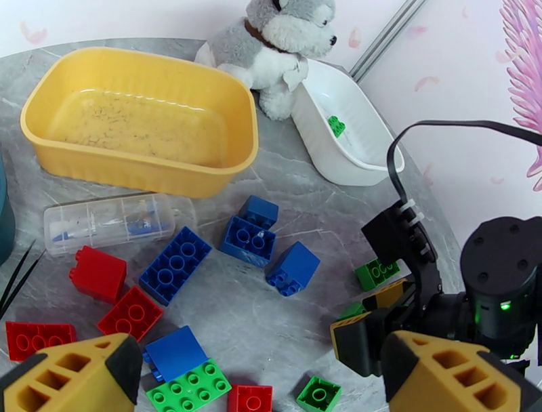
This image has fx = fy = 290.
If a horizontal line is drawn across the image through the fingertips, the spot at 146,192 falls above it.
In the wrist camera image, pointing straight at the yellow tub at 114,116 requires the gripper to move up.
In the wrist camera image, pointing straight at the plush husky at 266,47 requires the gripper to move up.
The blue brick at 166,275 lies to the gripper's left.
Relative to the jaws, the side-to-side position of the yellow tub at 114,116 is 17.7 centimetres to the left.
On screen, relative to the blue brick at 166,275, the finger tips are lower.
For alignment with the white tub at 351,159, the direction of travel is right.
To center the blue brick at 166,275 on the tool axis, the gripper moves 8.2 centimetres to the left and 6.3 centimetres down.
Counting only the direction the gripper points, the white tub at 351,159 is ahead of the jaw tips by 27.1 centimetres.
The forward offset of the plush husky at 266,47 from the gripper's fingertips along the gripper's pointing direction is 30.0 centimetres.
